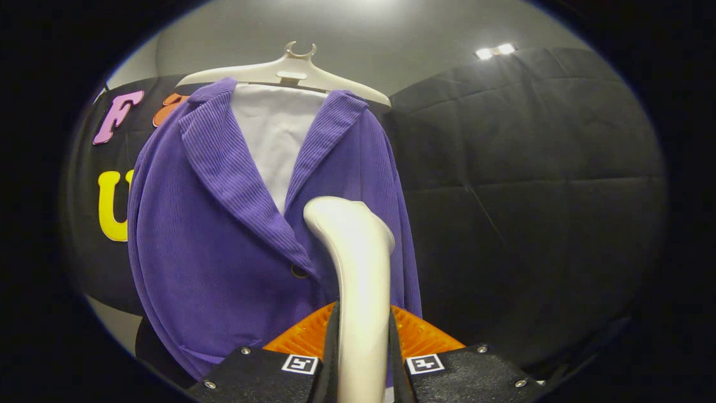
### What's farther from the viewpoint: pixel (525, 215) or the purple corduroy jacket at pixel (217, 245)?
It's pixel (525, 215).

### What's the distance from my viewpoint to pixel (268, 231)? Round it.
That's 16 centimetres.

### I want to know how far pixel (208, 145) is from the camera. Round it.
Around 15 centimetres.

### Tell which is farther away: pixel (294, 109) or the garment steamer.
The more distant is pixel (294, 109).

